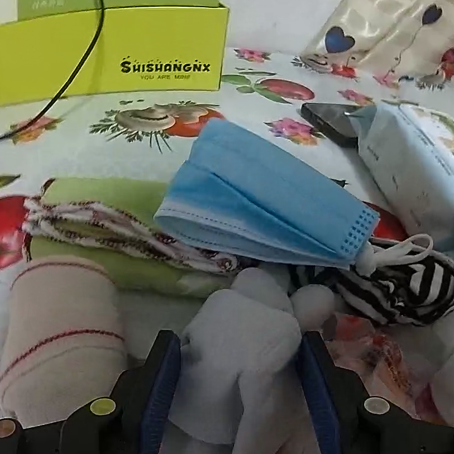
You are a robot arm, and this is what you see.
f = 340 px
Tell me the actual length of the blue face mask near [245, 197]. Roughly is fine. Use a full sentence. The actual length of the blue face mask near [245, 197] is close to 8cm.
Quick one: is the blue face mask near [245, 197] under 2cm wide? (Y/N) N
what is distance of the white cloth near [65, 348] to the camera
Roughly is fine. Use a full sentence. Looking through the camera, the white cloth near [65, 348] is about 10cm away.
